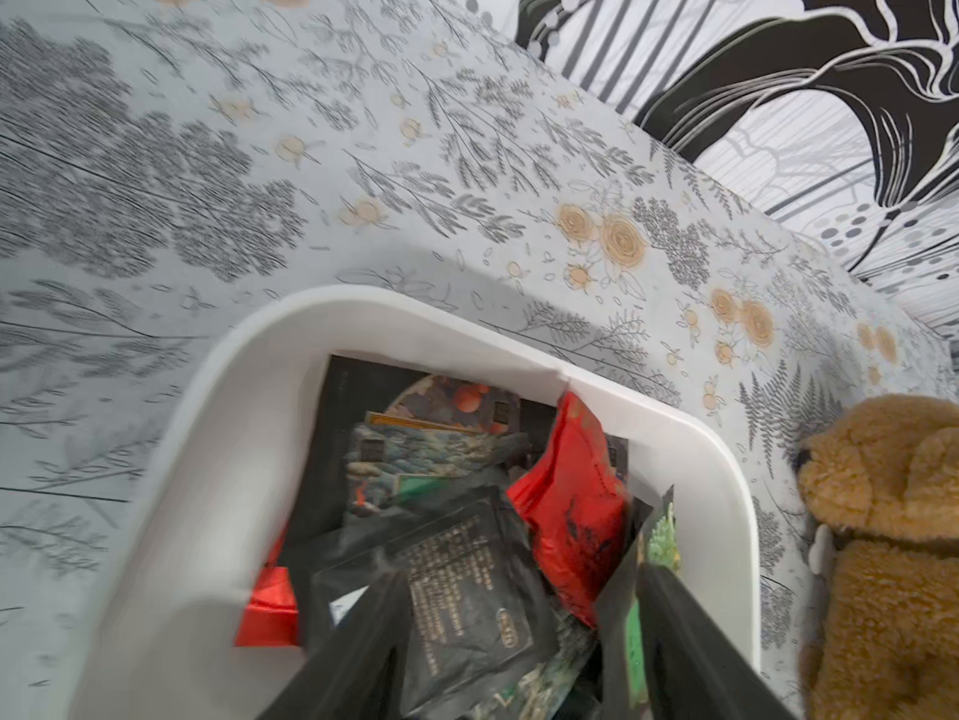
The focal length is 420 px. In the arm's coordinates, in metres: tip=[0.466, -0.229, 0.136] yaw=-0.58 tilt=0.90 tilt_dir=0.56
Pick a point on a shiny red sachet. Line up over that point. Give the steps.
Shiny red sachet: at (570, 498)
Spot straight below the gripper: (420, 551)
Error right in the image ≈ 0.048 m
Error up in the image ≈ 0.018 m
Image right, in the arm's axes = (cos(yaw), sin(yaw)) = (cos(-0.58), sin(-0.58)) = (0.836, -0.548)
Image up, in the arm's axes = (-sin(yaw), cos(yaw)) = (0.548, 0.836)
Move = error right × image right + error up × image up = 0.048 × (0.836, -0.548) + 0.018 × (0.548, 0.836) = (0.050, -0.011) m
Target = tip + move = (0.466, -0.229) + (0.050, -0.011) = (0.516, -0.240) m
Length of the move = √(0.050² + (-0.011)²) = 0.051 m
Lined up already (within 0.02 m)? 0.051 ≥ 0.02, so no
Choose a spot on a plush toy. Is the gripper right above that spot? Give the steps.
Plush toy: at (950, 640)
Spot straight below the gripper: (420, 551)
Error right in the image ≈ 0.308 m
Error up in the image ≈ -0.055 m
Image right, in the arm's axes = (cos(yaw), sin(yaw)) = (cos(-0.58), sin(-0.58)) = (0.836, -0.548)
Image up, in the arm's axes = (-sin(yaw), cos(yaw)) = (0.548, 0.836)
Move = error right × image right + error up × image up = 0.308 × (0.836, -0.548) + (-0.055) × (0.548, 0.836) = (0.227, -0.215) m
Target = tip + move = (0.466, -0.229) + (0.227, -0.215) = (0.693, -0.444) m
Length of the move = √(0.227² + (-0.215)²) = 0.313 m
Lined up (within 0.02 m)? 0.313 ≥ 0.02, so no
